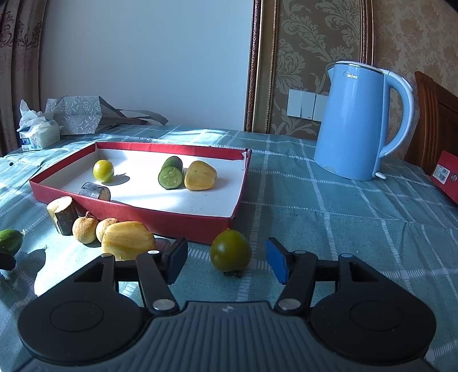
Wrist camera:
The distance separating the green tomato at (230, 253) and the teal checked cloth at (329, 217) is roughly six inches.
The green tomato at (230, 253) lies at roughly six inches from the camera.
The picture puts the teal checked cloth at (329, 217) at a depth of ten inches.
